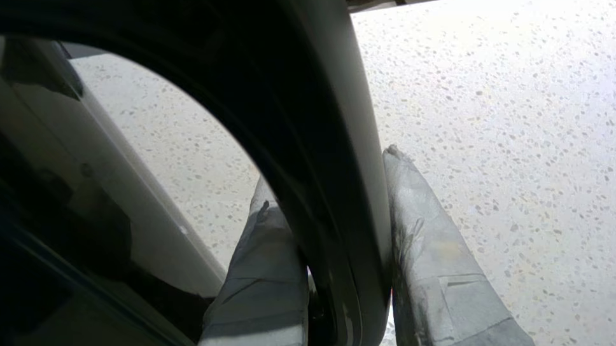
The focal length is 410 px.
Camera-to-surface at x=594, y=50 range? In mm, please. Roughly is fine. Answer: 341 mm.
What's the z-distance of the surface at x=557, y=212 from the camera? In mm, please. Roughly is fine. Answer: 265 mm.
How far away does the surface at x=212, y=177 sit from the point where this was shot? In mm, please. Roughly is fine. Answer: 304 mm.
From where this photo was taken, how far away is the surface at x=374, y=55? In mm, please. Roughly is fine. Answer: 363 mm.
